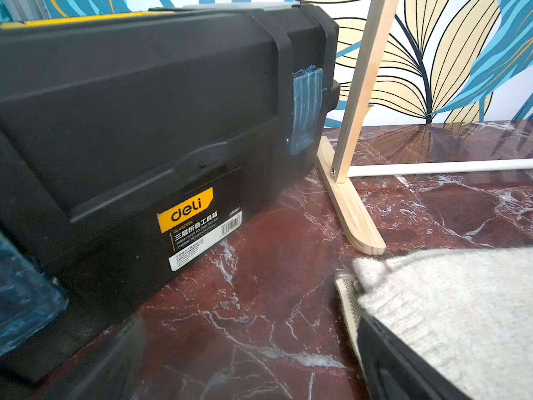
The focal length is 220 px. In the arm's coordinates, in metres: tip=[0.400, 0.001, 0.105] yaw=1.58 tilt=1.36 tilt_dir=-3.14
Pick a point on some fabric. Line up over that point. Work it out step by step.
Fabric: pixel (475, 307)
Spot straight below the gripper: (249, 391)
Offset right in the picture: about 0.164 m
Offset up in the picture: about 0.036 m
Picture right, in the arm's axes = (cos(yaw), sin(yaw)) = (cos(1.58), sin(1.58)) = (-0.009, 1.000)
Picture up, in the arm's axes = (-sin(yaw), cos(yaw)) = (-1.000, -0.009)
Move = offset right * picture right + offset up * picture up = 0.164 * (-0.009, 1.000) + 0.036 * (-1.000, -0.009) = (-0.037, 0.164) m
Target = tip + move = (0.400, 0.001) + (-0.037, 0.164) = (0.363, 0.165) m
Length of the move = sqrt((-0.037)^2 + 0.164^2) = 0.168 m
Lined up to begin with (within 0.02 m)? 0.168 >= 0.02, so no
